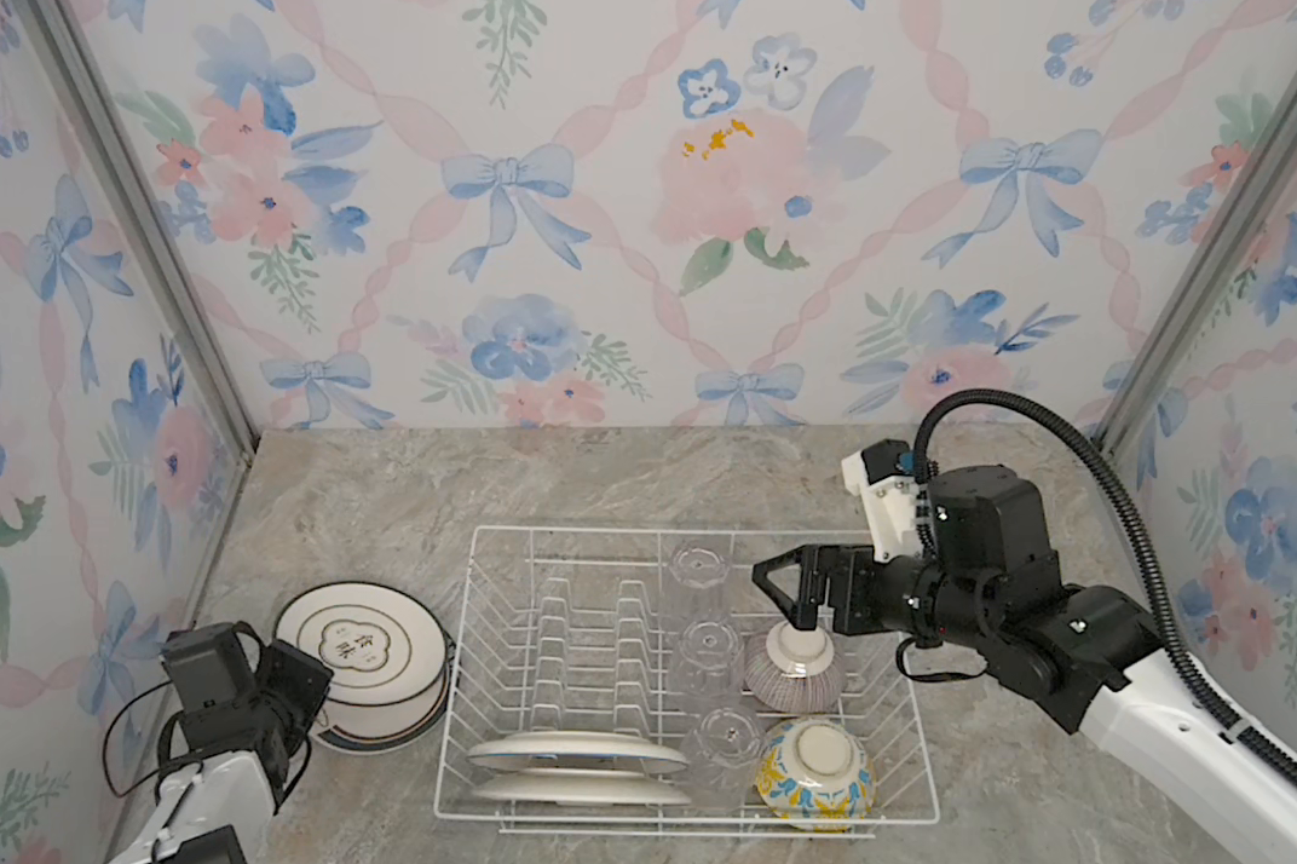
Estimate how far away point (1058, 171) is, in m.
0.967
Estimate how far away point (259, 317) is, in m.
1.109
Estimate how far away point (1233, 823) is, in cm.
47.2
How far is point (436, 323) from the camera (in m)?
1.118
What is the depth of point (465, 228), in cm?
101.8
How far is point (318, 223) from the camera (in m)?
1.008
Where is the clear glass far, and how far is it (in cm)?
(697, 565), 96.1 cm
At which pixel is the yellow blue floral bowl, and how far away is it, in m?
(813, 775), 0.852 m
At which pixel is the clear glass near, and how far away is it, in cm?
(708, 753), 81.7 cm
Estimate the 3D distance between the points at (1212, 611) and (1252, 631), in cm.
7.1
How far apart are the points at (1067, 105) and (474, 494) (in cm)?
78.7
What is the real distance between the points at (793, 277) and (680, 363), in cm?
18.0
